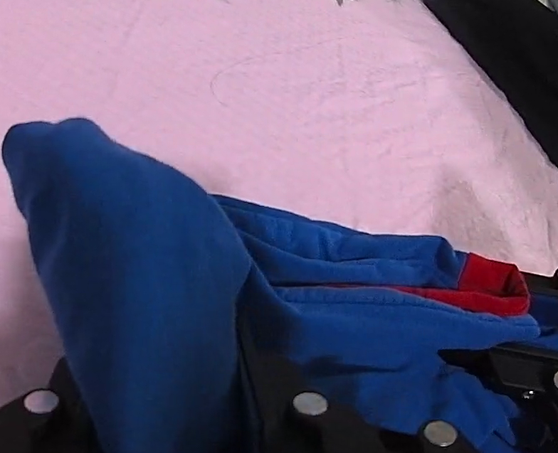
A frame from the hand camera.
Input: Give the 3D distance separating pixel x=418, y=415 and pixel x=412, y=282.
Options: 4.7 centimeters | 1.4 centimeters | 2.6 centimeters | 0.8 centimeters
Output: 4.7 centimeters
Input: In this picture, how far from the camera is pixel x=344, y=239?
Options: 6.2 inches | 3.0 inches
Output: 6.2 inches
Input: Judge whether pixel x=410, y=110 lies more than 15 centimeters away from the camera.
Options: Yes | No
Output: Yes
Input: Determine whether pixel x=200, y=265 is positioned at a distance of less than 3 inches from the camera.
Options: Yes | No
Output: No
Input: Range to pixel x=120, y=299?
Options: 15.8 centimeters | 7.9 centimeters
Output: 7.9 centimeters
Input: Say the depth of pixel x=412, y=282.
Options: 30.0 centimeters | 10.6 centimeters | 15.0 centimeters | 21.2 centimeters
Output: 15.0 centimeters
